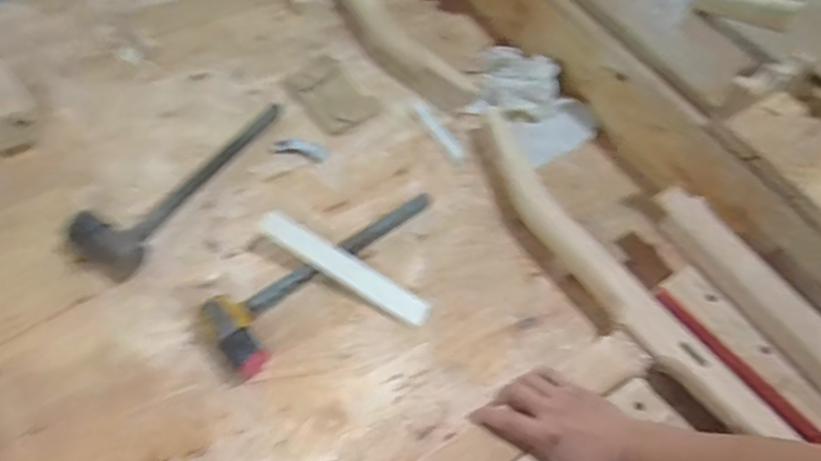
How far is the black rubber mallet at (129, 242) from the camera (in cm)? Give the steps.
Edges: (104, 274), (276, 103)
Real size ~ 31.7 cm
Size in pixels = sqrt((276 - 104)**2 + (274 - 103)**2) = 243 px
Focal length ~ 570 px
Distance = focal length * real size / size in pixels = 570 * 31.7 / 243 = 74.4 cm
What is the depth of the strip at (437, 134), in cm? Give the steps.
Edges: (415, 104), (463, 159)
Real size ~ 11.4 cm
Size in pixels = sqrt((463 - 415)**2 + (159 - 104)**2) = 73 px
Distance = focal length * real size / size in pixels = 570 * 11.4 / 73 = 89.0 cm
